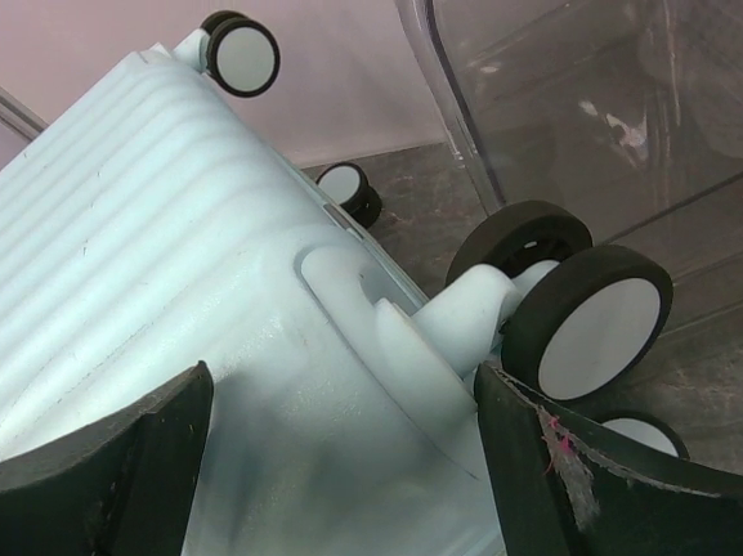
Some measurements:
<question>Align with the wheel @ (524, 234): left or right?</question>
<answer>right</answer>
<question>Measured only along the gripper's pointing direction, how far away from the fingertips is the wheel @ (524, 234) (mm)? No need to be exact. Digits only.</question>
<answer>71</answer>
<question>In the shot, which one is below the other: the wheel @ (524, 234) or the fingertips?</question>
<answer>the fingertips</answer>
